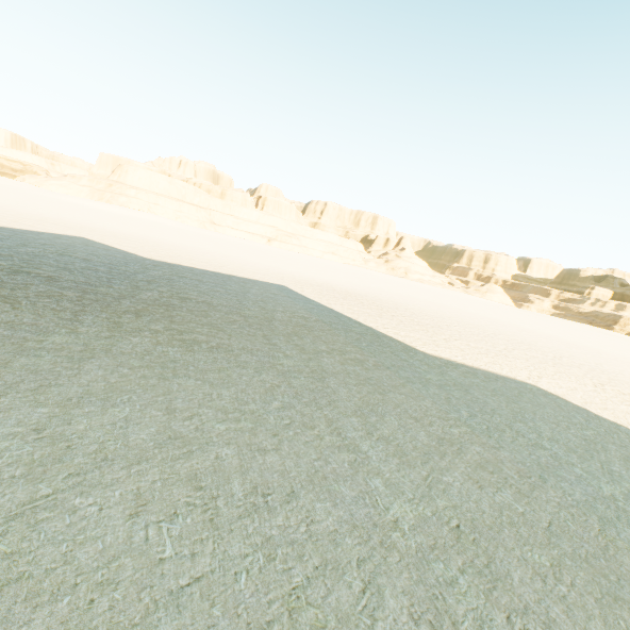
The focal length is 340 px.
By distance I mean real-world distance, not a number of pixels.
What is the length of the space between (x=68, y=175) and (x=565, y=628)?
303 feet

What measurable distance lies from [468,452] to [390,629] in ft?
10.4

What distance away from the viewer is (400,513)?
3.29 meters

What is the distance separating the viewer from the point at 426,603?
8.02ft

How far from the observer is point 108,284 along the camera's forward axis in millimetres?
8951

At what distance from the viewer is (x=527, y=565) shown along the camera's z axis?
10.0ft

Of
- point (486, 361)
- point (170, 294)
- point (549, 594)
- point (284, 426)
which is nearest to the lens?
point (549, 594)

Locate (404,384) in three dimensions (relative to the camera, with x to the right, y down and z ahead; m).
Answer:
(1.86, 1.45, 7.10)

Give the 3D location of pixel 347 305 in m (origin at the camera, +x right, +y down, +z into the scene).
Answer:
(1.56, -0.43, 16.53)

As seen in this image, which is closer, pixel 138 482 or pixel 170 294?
pixel 138 482

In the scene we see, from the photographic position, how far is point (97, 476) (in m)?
2.78

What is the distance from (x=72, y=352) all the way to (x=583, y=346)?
34.7 m

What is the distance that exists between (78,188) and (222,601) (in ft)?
277

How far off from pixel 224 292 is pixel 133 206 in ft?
221

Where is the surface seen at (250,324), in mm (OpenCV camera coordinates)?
(-1657, 237, 8708)

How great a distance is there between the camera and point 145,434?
3.45 m

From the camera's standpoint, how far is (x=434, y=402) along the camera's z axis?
6502 millimetres

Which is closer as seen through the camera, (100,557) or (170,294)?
(100,557)

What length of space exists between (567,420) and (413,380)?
3.45 meters

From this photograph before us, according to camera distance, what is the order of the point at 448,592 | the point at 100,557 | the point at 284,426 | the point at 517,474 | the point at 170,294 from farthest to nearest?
the point at 170,294 > the point at 517,474 > the point at 284,426 > the point at 448,592 > the point at 100,557

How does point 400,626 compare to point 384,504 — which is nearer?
point 400,626

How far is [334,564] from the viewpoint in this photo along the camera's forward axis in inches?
101

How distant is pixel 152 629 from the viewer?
1.87m
